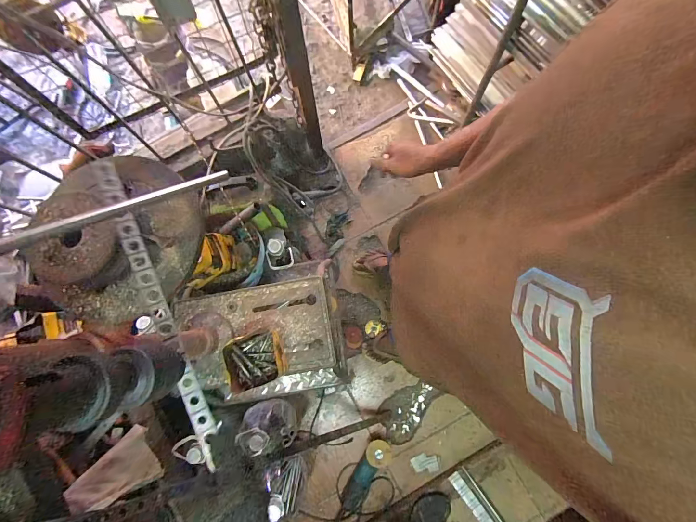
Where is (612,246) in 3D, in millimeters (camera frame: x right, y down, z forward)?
(120, -7, 154)

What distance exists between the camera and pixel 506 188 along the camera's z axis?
0.236 meters

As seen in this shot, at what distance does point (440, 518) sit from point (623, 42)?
136.0 cm

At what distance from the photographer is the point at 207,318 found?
33.29 inches

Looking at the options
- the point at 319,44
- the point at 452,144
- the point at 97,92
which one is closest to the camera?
the point at 452,144

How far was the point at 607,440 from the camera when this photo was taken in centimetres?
15.5

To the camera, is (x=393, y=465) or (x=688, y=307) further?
(x=393, y=465)

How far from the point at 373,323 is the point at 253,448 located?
60.2 cm

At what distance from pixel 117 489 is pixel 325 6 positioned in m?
2.012

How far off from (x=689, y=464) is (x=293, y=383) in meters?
1.011

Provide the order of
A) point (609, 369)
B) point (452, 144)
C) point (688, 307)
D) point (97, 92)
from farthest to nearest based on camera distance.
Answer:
point (97, 92) > point (452, 144) > point (609, 369) > point (688, 307)

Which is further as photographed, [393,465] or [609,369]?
[393,465]

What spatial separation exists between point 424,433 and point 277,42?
51.89 inches

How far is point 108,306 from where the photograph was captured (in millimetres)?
474

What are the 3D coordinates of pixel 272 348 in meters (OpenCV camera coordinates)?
(-0.180, 0.209, 0.815)

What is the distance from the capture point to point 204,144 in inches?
37.60

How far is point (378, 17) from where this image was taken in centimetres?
146.5

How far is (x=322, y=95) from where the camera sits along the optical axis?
5.204 feet

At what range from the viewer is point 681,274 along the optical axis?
0.438 feet

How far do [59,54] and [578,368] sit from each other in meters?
0.943

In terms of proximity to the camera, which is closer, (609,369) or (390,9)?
(609,369)

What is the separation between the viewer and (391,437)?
1.239 m

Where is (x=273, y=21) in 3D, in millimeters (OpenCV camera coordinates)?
(-178, -570, 810)
